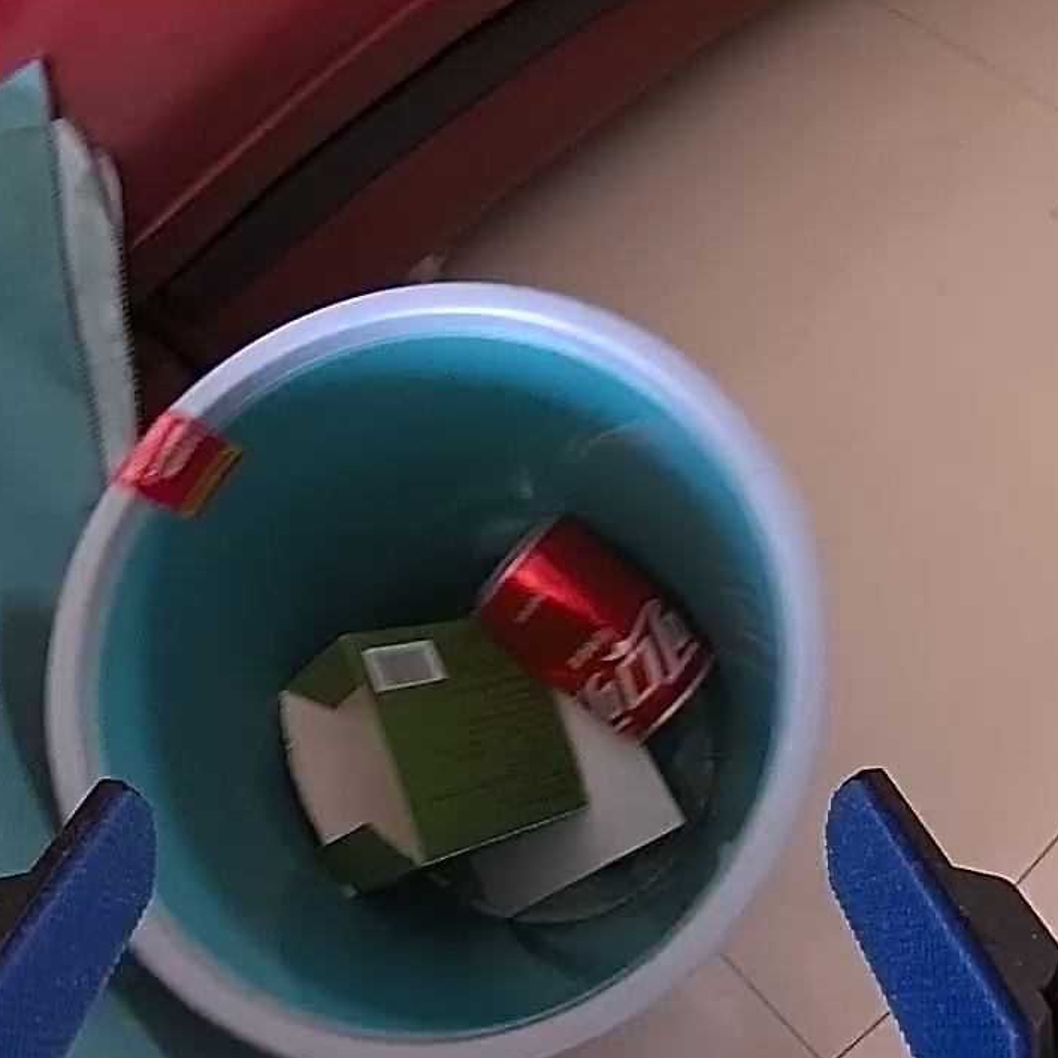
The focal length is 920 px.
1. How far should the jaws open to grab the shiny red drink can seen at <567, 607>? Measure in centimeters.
5.9 cm
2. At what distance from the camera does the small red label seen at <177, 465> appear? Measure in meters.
0.294 m
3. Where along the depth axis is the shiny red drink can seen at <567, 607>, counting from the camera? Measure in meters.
0.375 m
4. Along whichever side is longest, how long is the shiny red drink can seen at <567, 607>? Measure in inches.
3.7 in
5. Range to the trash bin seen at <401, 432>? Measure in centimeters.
33.7 cm
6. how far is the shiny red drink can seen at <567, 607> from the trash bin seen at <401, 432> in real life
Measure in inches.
3.9 in
